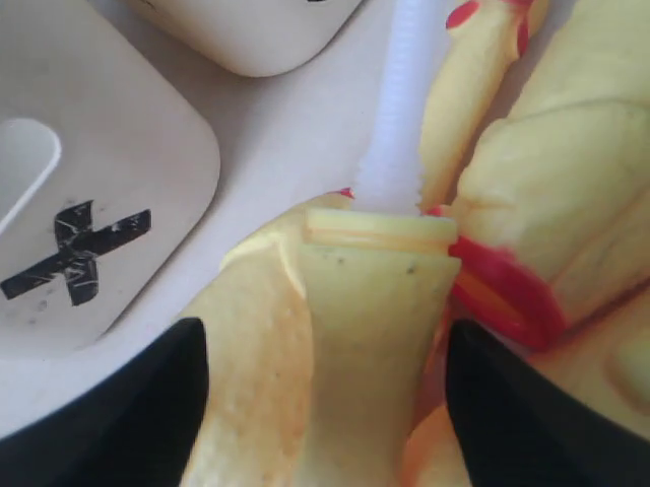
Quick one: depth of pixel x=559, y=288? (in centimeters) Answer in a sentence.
The distance between the lens and pixel x=559, y=288 is 13.2 cm.
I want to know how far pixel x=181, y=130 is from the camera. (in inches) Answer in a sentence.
In camera coordinates, pixel x=181, y=130 has a depth of 9.5 in.
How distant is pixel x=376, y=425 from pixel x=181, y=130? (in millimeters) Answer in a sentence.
As the crow flies, pixel x=181, y=130 to pixel x=376, y=425 is 172 mm.
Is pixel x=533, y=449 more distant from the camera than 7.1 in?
No
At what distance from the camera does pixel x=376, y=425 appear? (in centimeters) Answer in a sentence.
Pixel x=376, y=425 is at a depth of 12.2 cm.
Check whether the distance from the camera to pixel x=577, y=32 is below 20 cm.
Yes
